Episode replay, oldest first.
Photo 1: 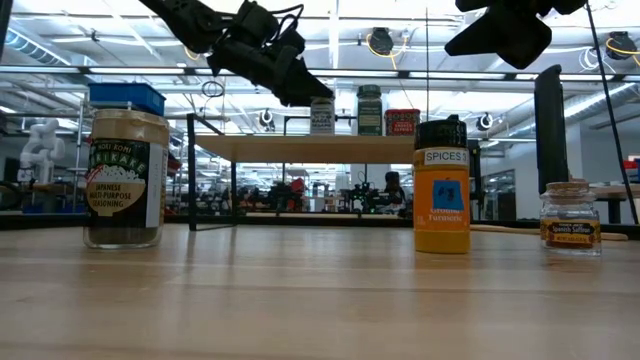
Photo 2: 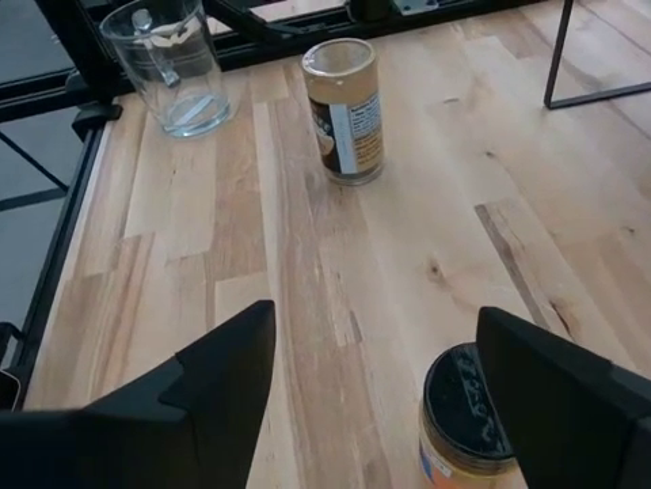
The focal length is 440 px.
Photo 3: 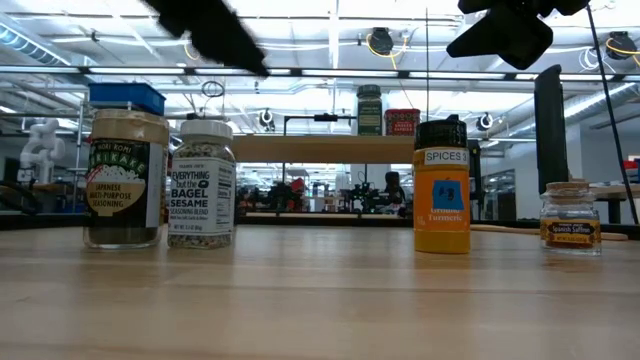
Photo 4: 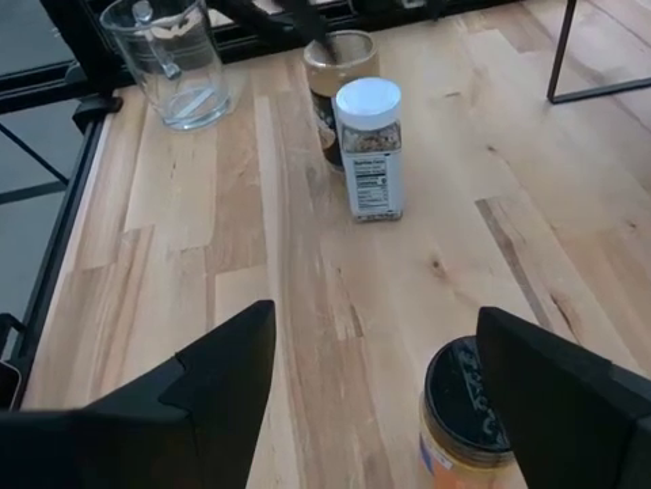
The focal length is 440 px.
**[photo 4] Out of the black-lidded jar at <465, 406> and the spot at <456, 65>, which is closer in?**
The black-lidded jar at <465, 406>

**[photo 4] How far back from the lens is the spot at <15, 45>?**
270.3 centimeters

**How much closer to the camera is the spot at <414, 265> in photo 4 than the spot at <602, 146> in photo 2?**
5.4 centimeters

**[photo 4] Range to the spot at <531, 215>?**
34.8 centimeters

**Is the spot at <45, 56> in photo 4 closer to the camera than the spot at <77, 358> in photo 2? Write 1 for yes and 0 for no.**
0

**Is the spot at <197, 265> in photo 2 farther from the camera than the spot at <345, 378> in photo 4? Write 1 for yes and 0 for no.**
1

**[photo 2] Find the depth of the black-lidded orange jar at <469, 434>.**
15.5 centimeters

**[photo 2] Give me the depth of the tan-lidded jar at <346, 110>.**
34.6 centimeters

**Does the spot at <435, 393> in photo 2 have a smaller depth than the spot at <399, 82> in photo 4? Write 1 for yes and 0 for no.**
1

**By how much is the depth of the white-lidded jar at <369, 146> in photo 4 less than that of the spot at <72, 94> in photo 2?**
27.4 centimeters

